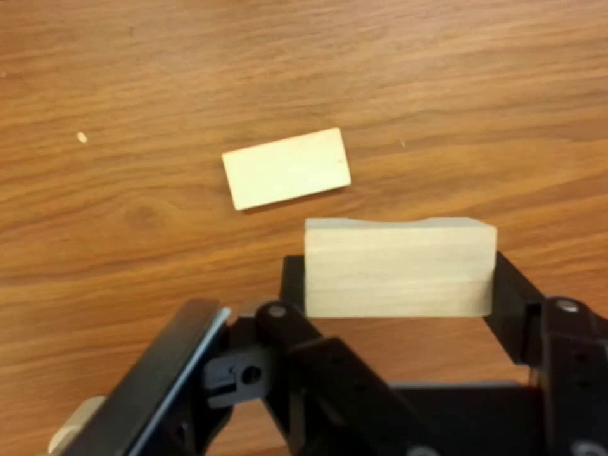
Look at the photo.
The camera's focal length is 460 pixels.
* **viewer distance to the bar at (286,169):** 233 millimeters
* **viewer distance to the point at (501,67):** 242 millimeters
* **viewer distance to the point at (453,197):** 251 millimeters
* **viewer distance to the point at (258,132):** 245 millimeters
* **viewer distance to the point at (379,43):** 240 millimeters
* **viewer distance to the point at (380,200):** 251 millimeters
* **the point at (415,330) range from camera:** 261 millimeters
